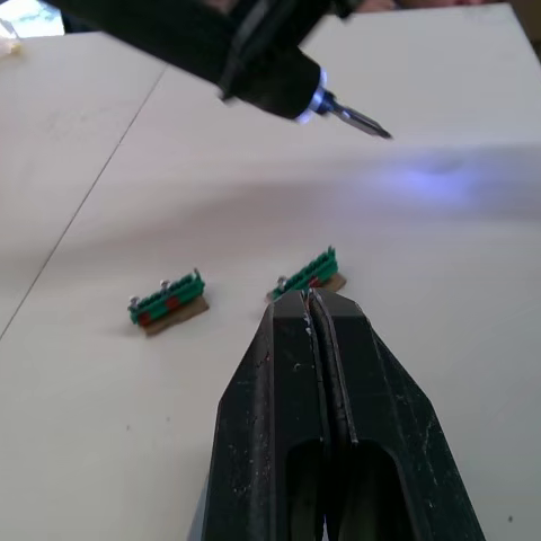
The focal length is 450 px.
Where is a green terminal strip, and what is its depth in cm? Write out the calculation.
Location: (144, 310)
Endpoints: (129, 316), (203, 282)
Span in the image = sqrt((203 - 129)**2 + (316 - 282)**2) = 81 px
Physical span ~ 4.9 cm
Depth = focal length * physical span / span in the image = 450 * 4.9 / 81 = 27.2 cm
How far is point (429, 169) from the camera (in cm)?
34.5
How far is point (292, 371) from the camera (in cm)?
6.7
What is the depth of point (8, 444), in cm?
24.0
